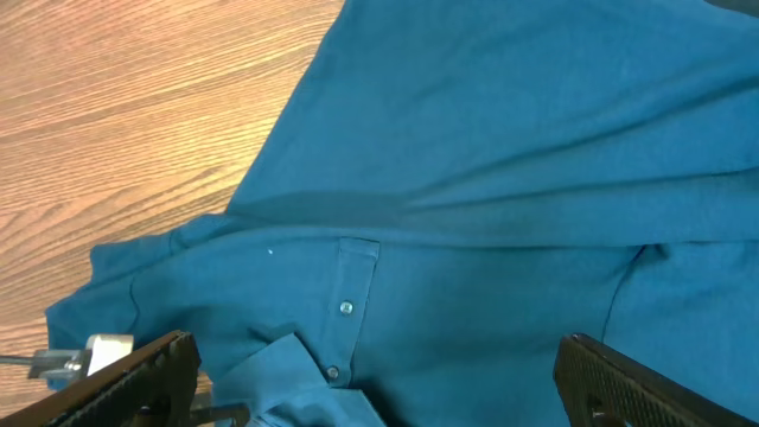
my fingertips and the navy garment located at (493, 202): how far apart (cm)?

26.7 cm

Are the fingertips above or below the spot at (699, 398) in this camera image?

above

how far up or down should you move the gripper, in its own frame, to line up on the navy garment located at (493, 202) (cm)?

6.1 cm down

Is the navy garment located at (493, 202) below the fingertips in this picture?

no

